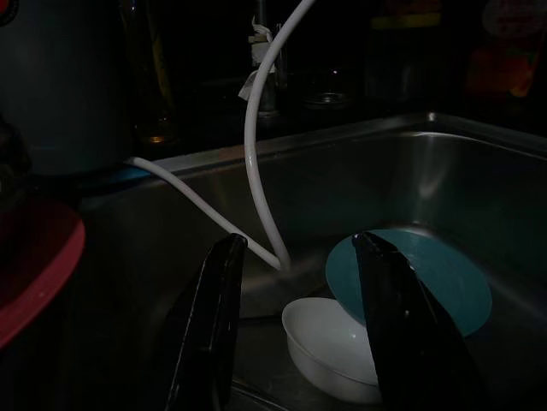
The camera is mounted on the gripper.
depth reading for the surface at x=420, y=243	539 mm
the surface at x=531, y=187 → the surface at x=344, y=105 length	259 mm
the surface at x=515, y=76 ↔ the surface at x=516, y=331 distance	342 mm
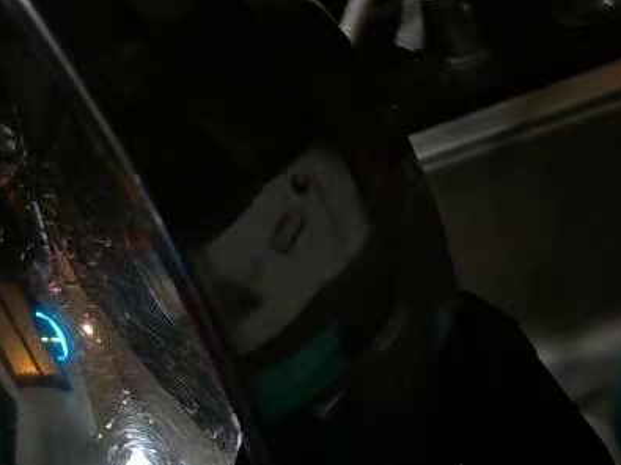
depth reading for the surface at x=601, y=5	415 mm
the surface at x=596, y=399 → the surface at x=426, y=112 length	235 mm
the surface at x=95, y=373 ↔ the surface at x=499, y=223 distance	332 mm
